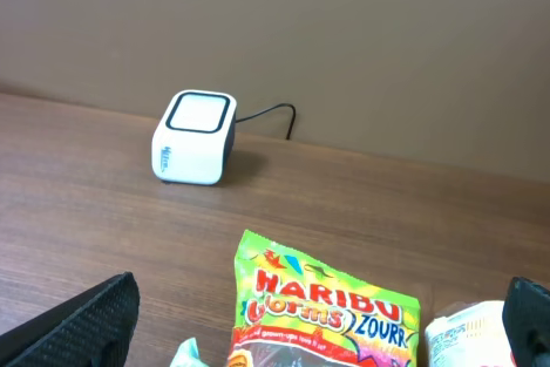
Only counting the approach direction, the packet at pixel 318,319 is forward of the fingertip plane by 10 centimeters.
To line the gripper up with the packet at pixel 318,319 in its own frame, it must move 12 centimeters down.
